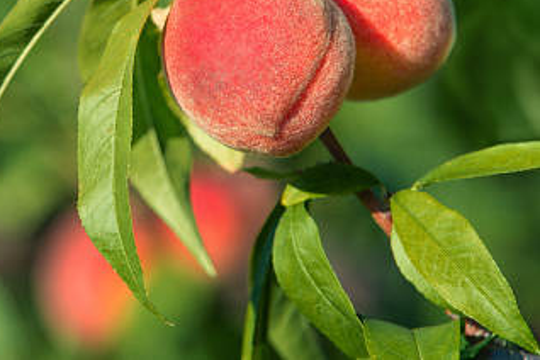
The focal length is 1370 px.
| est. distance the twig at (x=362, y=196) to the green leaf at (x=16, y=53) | 13.2cm |
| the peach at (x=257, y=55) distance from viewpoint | 44.9cm |
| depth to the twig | 48.5cm |
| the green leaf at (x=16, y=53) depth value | 47.2cm |
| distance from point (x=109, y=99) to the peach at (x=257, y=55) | 5.1cm |
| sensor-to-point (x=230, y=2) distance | 45.2cm |
